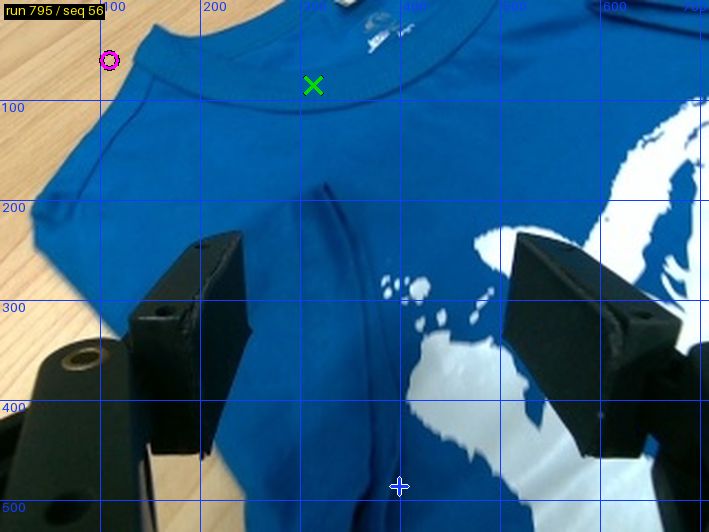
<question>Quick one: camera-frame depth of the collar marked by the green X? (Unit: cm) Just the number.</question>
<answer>17.4</answer>
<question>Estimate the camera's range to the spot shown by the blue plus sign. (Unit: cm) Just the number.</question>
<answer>13.5</answer>
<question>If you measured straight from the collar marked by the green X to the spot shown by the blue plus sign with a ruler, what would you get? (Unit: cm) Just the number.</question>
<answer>13.6</answer>
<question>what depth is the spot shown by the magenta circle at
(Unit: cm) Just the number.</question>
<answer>18.4</answer>
